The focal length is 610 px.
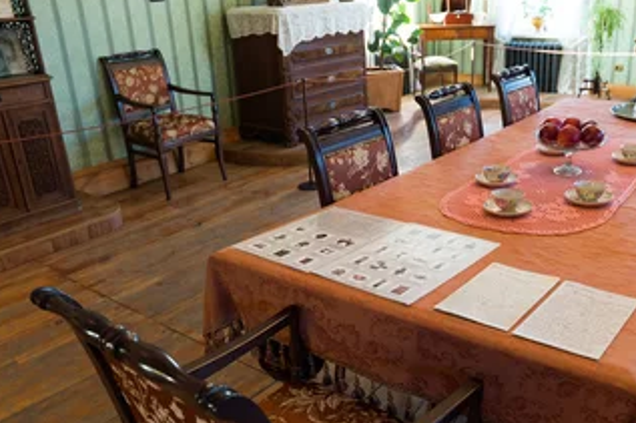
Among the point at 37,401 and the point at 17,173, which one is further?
the point at 17,173

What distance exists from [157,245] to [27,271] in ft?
2.21

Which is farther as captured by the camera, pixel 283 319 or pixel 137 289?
pixel 137 289

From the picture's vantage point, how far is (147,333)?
272cm

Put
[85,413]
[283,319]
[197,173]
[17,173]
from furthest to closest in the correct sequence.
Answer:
[197,173]
[17,173]
[85,413]
[283,319]

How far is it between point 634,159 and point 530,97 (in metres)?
1.26

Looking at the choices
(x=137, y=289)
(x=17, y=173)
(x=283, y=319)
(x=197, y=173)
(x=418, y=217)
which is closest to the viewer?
(x=283, y=319)

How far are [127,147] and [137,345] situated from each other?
13.3 feet

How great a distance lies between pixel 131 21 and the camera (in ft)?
15.5

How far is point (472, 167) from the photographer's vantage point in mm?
2238

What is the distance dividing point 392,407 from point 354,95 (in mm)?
4365

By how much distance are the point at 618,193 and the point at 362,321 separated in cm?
103

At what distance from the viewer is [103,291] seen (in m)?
3.18

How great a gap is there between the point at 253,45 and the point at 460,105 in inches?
107

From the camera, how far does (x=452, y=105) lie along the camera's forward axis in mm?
2774

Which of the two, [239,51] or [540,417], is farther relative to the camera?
[239,51]

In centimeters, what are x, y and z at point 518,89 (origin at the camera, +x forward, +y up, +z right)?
(318, 65, 108)

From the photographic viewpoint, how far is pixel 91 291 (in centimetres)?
319

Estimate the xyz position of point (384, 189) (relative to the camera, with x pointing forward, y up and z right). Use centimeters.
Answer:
(206, 7, 23)

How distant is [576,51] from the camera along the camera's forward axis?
6.68 metres

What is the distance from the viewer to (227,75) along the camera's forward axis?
17.7 ft

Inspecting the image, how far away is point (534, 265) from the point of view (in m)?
1.42

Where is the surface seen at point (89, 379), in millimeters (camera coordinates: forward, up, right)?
(2426, -656, -868)
